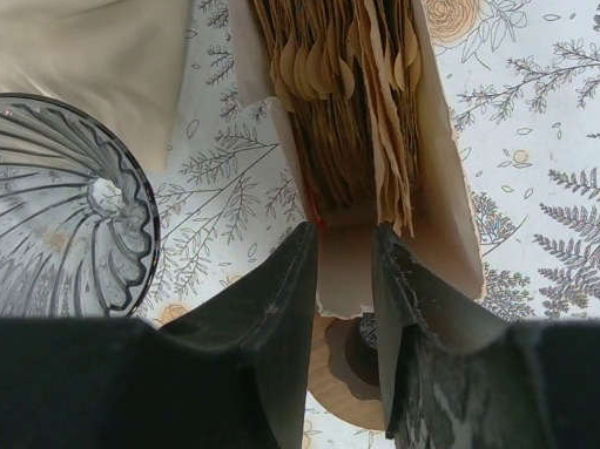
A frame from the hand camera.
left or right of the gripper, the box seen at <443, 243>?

Looks like right.

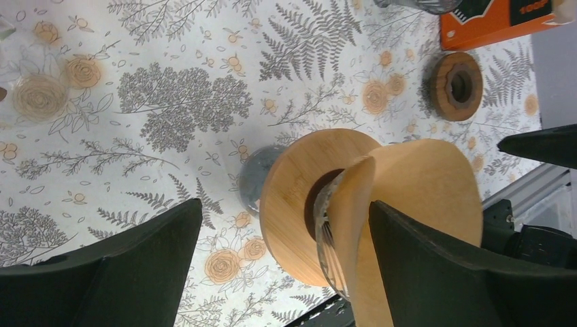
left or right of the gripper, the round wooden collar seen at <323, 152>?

Looks like right.

